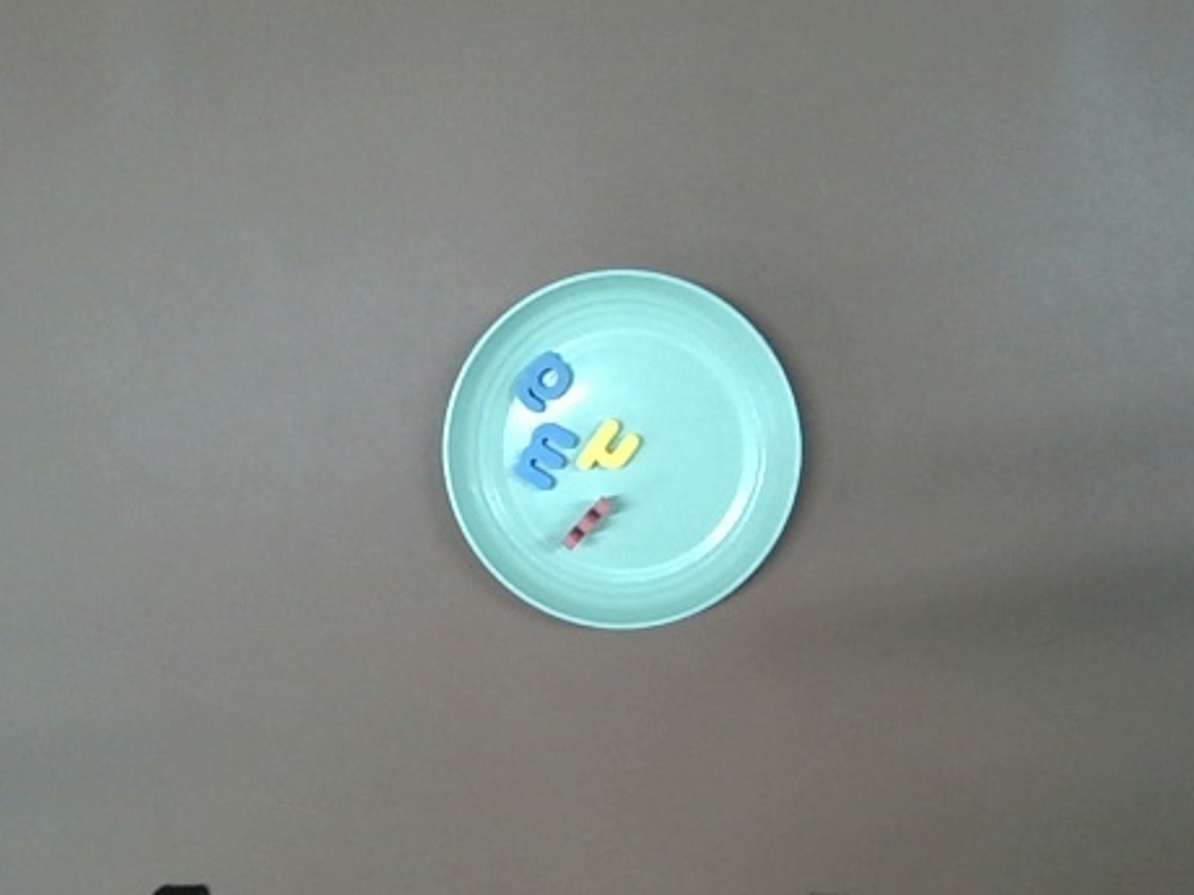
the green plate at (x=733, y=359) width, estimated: 20 cm
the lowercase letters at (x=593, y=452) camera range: 58 cm
